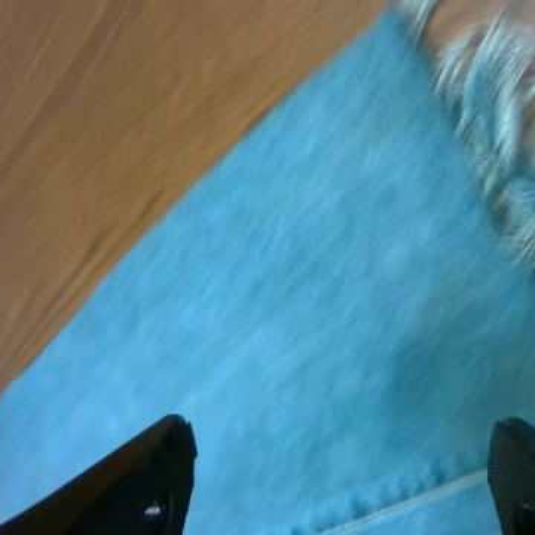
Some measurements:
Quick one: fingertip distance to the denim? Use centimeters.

10.4 centimetres

